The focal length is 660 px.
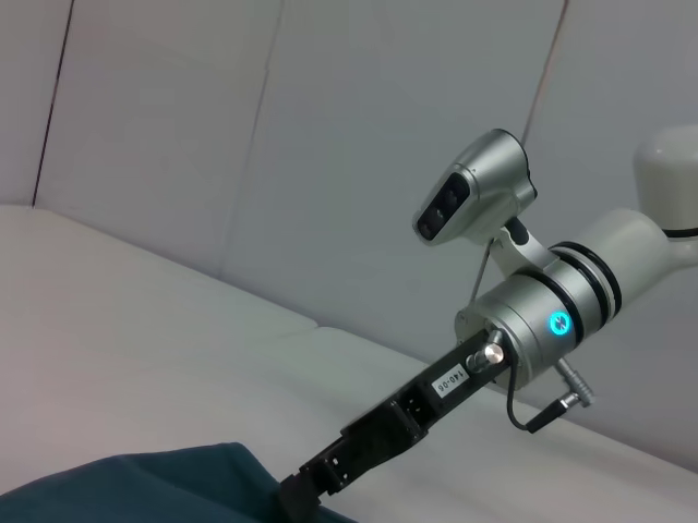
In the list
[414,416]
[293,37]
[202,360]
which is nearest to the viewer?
[414,416]

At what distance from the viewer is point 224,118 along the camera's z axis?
1.006 meters

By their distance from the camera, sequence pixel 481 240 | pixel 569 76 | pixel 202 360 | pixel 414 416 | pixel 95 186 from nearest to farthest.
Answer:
pixel 414 416, pixel 481 240, pixel 202 360, pixel 569 76, pixel 95 186

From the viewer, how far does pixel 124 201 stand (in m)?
1.089

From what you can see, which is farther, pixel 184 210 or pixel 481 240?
pixel 184 210

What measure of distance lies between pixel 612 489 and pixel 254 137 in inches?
25.98

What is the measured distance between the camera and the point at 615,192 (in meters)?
0.798

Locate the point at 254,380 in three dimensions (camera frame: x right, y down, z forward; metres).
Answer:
(-0.086, 0.113, 0.655)

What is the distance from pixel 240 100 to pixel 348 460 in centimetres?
71.8

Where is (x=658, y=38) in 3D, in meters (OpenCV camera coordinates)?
(0.362, -0.261, 0.768)

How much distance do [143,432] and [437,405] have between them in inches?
9.01

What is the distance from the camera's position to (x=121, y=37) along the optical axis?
1.068 metres

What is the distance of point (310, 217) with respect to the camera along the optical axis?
0.959 m

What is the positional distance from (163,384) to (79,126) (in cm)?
68.2

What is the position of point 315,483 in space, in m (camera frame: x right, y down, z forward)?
(-0.016, 0.128, 0.392)

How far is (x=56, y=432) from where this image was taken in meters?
0.462

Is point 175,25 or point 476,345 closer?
point 476,345

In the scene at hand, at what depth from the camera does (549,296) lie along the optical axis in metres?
0.443

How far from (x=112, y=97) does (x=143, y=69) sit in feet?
0.241

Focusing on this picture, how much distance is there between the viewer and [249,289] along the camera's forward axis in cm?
100.4

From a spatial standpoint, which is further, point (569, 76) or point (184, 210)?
point (184, 210)

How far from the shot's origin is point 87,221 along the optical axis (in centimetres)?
111.8

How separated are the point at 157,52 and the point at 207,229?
288 millimetres
